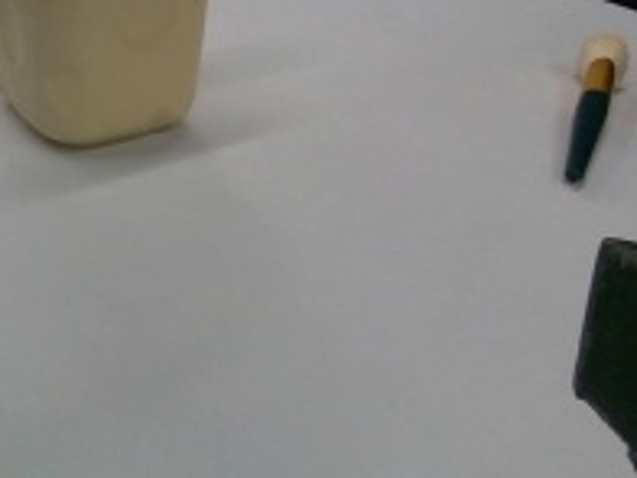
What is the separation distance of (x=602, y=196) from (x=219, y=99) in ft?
0.631

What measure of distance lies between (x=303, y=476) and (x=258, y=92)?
249mm

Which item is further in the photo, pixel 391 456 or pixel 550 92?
pixel 550 92

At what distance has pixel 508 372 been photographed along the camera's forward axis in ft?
0.800

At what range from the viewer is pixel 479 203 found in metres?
0.332

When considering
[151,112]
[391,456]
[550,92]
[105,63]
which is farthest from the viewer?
[550,92]

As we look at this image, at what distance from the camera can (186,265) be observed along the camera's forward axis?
25.3 cm

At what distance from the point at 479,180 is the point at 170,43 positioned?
0.516 ft

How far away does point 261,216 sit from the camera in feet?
0.950

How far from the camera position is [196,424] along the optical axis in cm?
19.6

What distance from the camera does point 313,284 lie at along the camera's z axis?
259mm

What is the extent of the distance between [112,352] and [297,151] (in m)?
0.161

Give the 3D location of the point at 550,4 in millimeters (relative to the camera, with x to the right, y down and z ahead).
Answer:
(194, -201, 646)

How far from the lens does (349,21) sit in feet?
1.716

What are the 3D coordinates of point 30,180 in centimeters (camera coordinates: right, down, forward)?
(-11.9, -2.4, 27.6)

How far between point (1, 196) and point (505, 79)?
32.7 cm

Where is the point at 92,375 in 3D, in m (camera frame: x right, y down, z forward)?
(-0.067, 0.040, 0.201)

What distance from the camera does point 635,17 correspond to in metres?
0.652

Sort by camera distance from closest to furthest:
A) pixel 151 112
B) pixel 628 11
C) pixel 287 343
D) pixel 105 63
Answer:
pixel 287 343, pixel 105 63, pixel 151 112, pixel 628 11

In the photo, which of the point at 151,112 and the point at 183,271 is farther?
the point at 151,112

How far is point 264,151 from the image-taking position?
13.22 inches

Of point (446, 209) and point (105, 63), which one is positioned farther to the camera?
point (446, 209)

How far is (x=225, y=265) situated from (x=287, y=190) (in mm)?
64
